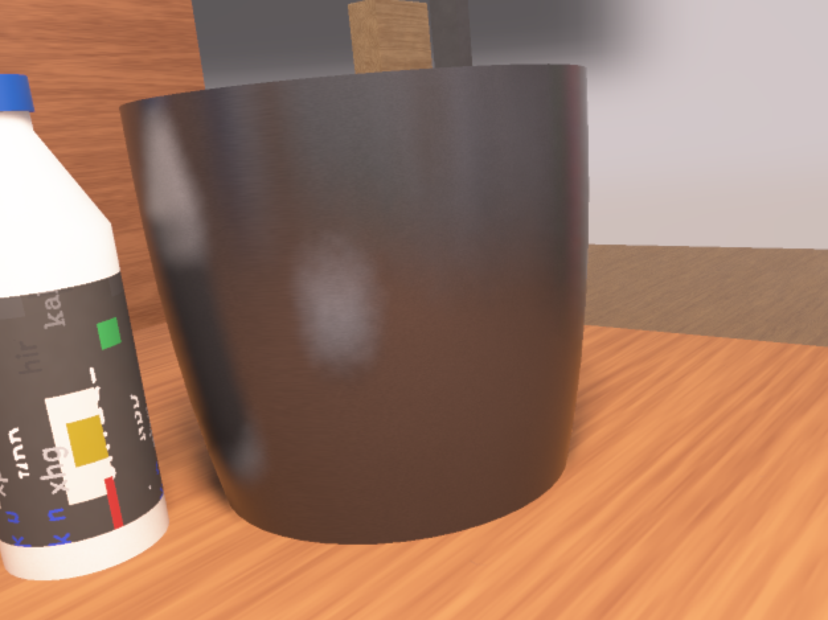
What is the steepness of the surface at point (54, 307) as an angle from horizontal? 90 deg
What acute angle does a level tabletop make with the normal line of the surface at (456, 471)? 9 deg
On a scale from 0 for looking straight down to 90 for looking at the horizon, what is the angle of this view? 78 deg
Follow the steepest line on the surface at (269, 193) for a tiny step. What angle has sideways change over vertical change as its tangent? 1 deg
